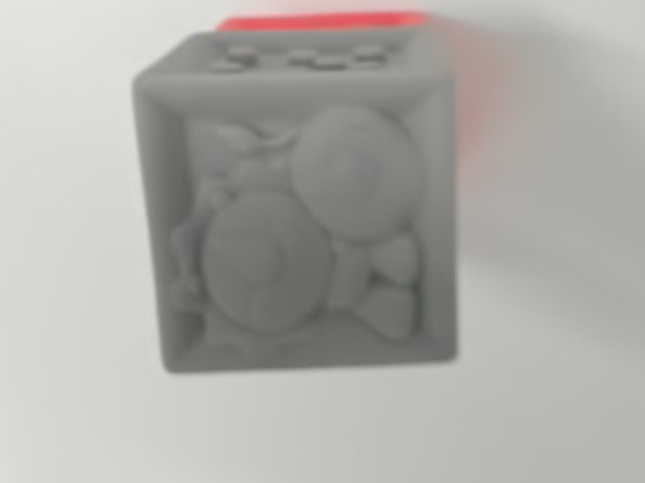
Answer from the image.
Estimate how far from the lens the point at 40,480 is. [cm]
roughly 31 centimeters

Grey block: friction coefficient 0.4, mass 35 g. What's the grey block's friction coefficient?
The grey block's friction coefficient is 0.4.

What's the distance to the point at 57,116 from the camera position in cm?
roughly 27 centimeters

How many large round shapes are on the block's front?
There are two large round shapes on the block's front.

Please tell me the depth of the grey cube at pixel 302,204 as seen from the camera. [cm]
roughly 17 centimeters

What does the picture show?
A blurry close-up of a grey block with raised shapes on its face stands on a pale surface, with something red behind it.

